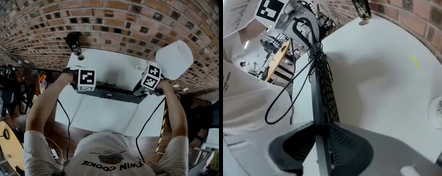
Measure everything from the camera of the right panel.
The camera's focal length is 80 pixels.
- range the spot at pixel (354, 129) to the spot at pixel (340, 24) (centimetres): 177.1
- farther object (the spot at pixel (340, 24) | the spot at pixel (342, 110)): spot at pixel (340, 24)
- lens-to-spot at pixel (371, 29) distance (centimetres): 27.4
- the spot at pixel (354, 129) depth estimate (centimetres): 7.8
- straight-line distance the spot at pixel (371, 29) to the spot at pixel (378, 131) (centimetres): 38.0
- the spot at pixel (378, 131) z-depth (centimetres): 16.3
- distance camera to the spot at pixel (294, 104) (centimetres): 35.2
